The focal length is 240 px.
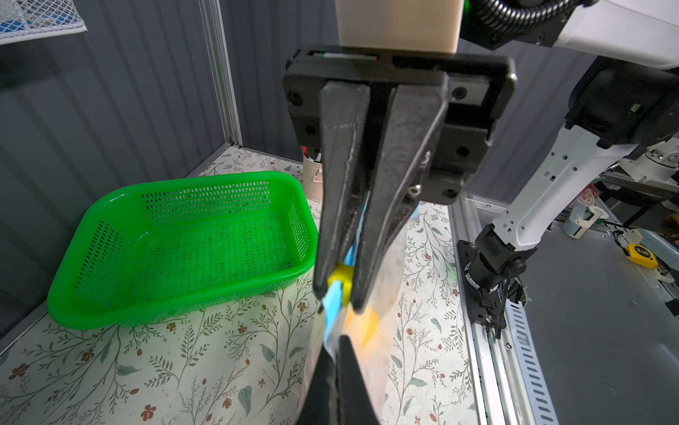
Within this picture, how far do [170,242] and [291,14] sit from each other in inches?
22.06

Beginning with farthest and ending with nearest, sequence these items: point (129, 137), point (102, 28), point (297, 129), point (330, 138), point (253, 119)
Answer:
point (253, 119)
point (129, 137)
point (102, 28)
point (297, 129)
point (330, 138)

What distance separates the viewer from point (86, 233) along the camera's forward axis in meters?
0.377

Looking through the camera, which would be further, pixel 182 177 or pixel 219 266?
pixel 182 177

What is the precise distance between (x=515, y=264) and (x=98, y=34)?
0.813m

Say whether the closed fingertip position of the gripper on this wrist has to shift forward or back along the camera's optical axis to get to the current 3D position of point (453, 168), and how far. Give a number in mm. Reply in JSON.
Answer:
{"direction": "forward", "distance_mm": 23}

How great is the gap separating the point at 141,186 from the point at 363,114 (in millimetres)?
538

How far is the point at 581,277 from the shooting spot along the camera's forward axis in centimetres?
58.9

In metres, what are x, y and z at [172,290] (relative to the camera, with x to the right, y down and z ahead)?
(-0.301, 0.133, 0.429)

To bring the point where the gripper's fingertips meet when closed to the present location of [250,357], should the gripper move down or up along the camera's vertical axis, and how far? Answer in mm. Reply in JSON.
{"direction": "down", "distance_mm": 168}

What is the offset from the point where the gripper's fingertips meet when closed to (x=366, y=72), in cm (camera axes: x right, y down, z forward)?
(1.1, -10.3, 0.1)

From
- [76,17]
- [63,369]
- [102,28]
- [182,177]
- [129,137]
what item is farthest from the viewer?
[182,177]

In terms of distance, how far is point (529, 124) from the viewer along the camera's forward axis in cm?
60.4

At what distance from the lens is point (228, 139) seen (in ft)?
2.621

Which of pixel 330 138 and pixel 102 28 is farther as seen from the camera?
pixel 102 28

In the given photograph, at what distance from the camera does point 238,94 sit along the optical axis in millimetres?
725

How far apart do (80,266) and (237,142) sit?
0.555 m

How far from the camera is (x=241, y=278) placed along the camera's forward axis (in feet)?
1.518

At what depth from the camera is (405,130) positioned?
8.4 centimetres

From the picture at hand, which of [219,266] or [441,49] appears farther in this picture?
[219,266]

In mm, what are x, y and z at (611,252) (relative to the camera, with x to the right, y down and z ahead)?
(762, 106, 665)

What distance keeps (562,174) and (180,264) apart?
65.5 centimetres

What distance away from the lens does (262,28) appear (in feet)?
1.974

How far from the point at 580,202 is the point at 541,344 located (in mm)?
472

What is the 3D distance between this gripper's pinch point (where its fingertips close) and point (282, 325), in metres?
0.367

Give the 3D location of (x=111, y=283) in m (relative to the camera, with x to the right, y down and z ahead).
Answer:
(-0.379, 0.112, 0.394)

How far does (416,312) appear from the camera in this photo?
469mm
